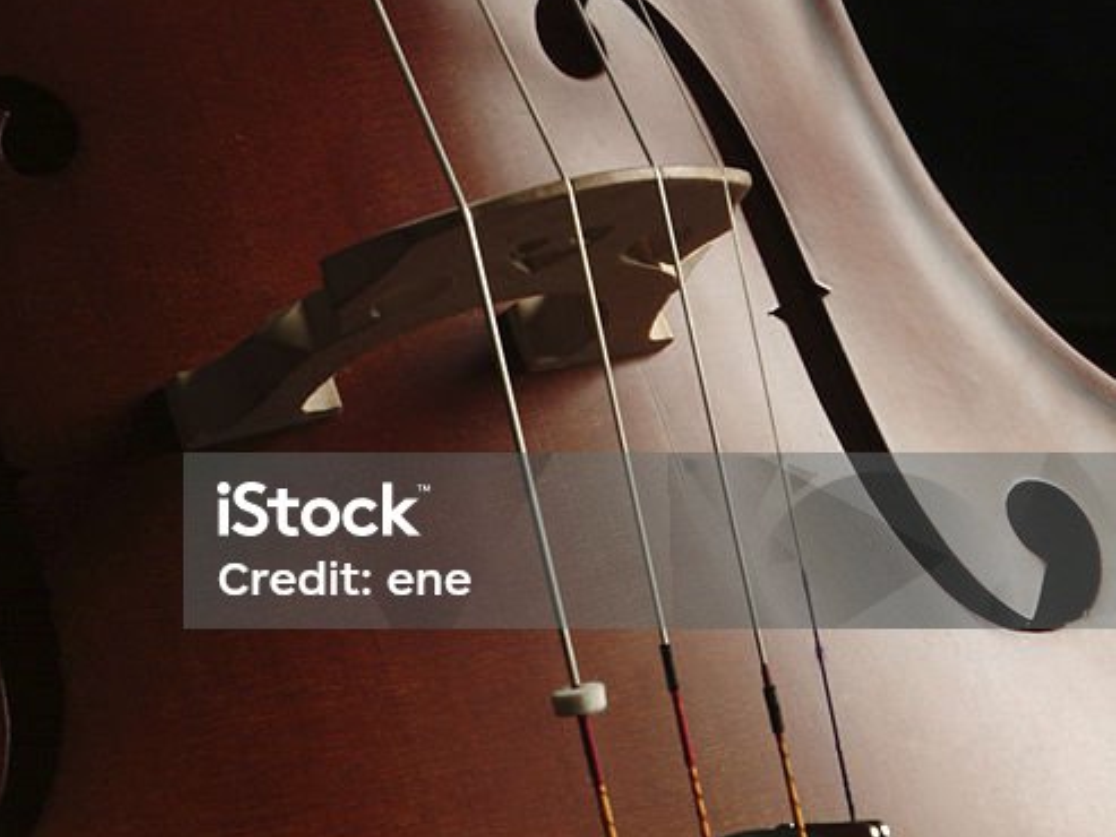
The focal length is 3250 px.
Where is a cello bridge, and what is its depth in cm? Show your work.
Location: (451, 288)
Endpoints: (168, 401), (748, 182)
Span in pixels = √((748 − 168)² + (401 − 182)²) = 620 px
Actual span ≈ 10.2 cm
Depth = focal length × actual span / span in pixels = 3250 × 10.2 / 620 = 53.5 cm
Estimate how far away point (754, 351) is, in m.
0.585
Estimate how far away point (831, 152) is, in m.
0.637
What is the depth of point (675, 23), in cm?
63.6
